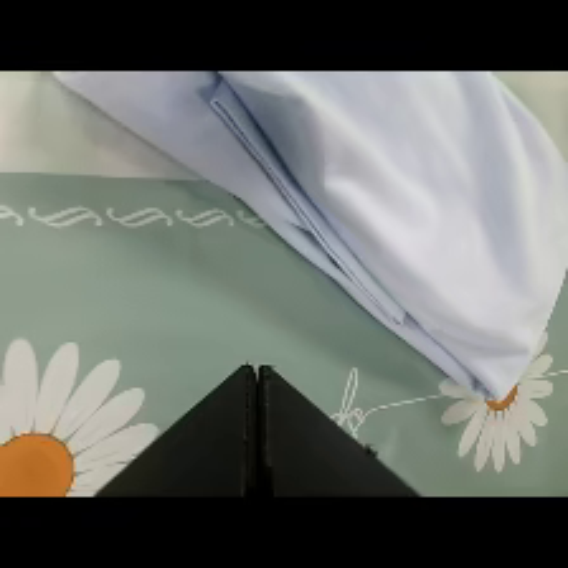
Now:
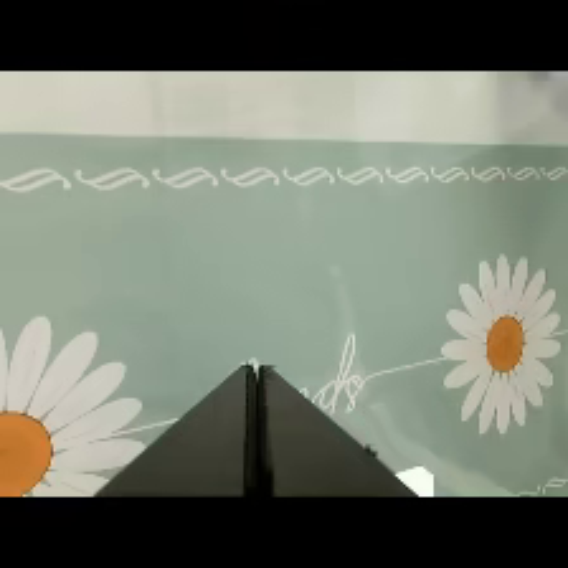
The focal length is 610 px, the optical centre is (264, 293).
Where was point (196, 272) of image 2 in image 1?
[212, 306]
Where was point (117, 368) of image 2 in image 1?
[138, 394]
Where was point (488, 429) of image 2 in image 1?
[484, 467]
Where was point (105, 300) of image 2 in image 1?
[128, 330]
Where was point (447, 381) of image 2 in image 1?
[444, 418]
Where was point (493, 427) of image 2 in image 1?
[489, 464]
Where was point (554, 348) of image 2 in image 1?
[547, 388]
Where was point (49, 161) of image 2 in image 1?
[83, 201]
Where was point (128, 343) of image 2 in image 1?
[147, 371]
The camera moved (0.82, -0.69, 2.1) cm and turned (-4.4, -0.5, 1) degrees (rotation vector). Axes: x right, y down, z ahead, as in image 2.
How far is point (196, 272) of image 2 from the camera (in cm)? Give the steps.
Match in image 1: (212, 306)
Lens distortion: small
Without the rotation = (212, 306) rotated by (4.4, 0.5, -1) degrees = (217, 260)
Shift in x = 217 − 196 = 21 px
Pixels from centre = 217 − 264 = -47 px
Depth = (focal length × move right − pixels from centre × move ahead) ÷ shift = (610 × 0.82 − (-47) × 2.1) ÷ 21 = (500.2 − (-98.7)) ÷ 21 = 598.9 ÷ 21 = 28.5 cm
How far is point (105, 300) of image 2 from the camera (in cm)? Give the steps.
Match in image 1: (128, 330)
Lens distortion: small
Without the rotation = (128, 330) rotated by (4.4, 0.5, -1) degrees = (134, 285)
Shift in x = 134 − 105 = 29 px
Pixels from centre = 134 − 264 = -130 px
Depth = (focal length × move right − pixels from centre × move ahead) ÷ shift = (610 × 0.82 − (-130) × 2.1) ÷ 29 = (500.2 − (-273)) ÷ 29 = 773.2 ÷ 29 = 26.7 cm
